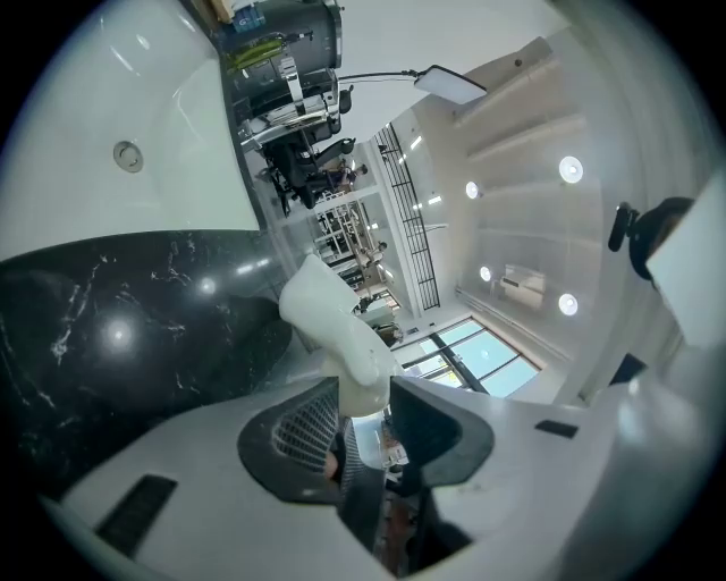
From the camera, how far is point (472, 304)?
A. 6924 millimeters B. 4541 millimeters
A. 6924 millimeters
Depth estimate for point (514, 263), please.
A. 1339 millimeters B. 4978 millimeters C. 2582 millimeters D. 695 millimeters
B. 4978 millimeters
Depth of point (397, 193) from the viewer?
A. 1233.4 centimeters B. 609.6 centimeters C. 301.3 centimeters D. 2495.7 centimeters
B. 609.6 centimeters
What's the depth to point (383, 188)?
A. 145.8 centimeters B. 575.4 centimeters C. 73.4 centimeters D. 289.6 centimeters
B. 575.4 centimeters
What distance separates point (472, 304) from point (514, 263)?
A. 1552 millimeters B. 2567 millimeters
B. 2567 millimeters
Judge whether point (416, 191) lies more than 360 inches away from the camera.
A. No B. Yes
A. No
